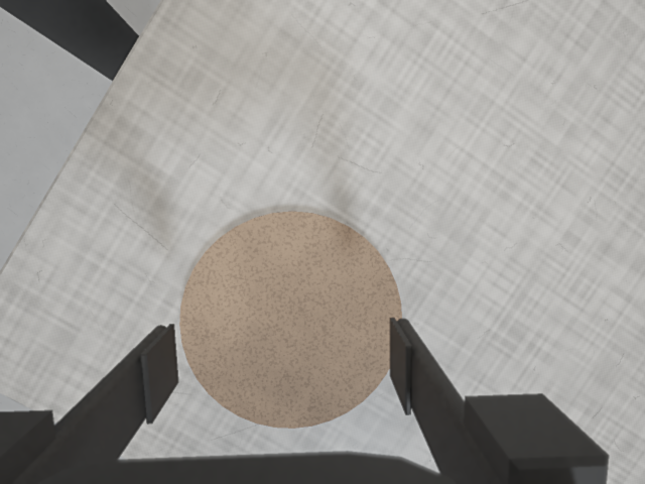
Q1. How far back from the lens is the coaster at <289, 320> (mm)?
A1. Looks like 188 millimetres.

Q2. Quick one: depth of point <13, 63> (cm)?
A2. Looks like 100.4 centimetres.

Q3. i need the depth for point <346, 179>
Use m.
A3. 0.187 metres, roughly.

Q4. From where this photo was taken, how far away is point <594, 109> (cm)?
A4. It's about 19.3 centimetres away.

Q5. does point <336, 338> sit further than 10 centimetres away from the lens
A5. yes

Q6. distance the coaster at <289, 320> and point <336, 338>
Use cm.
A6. My estimate is 2.3 centimetres.

